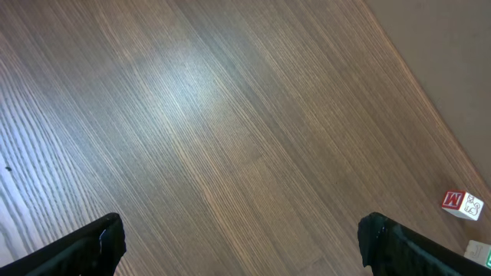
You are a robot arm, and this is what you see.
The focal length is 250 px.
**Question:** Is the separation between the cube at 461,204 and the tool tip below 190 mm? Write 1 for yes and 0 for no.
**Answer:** 0

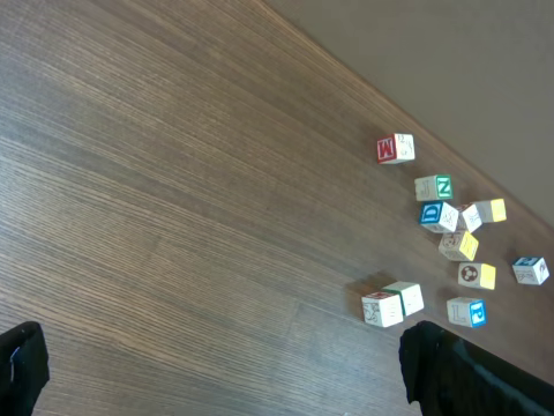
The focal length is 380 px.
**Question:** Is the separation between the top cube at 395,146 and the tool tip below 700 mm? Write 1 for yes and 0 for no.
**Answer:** 1

